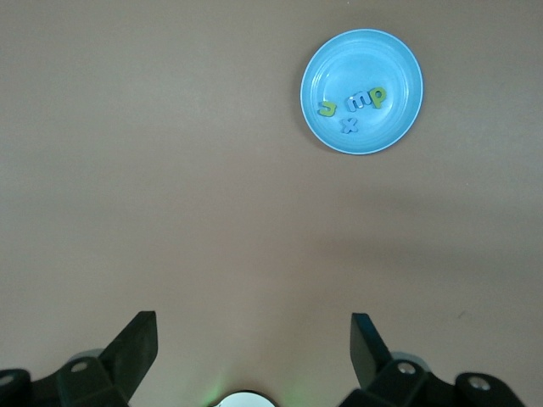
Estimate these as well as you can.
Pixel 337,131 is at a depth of 575 mm.
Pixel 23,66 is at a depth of 607 mm.
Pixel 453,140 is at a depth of 568 mm.
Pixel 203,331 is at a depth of 686 mm.
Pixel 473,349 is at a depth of 641 mm.
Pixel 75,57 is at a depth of 595 mm.
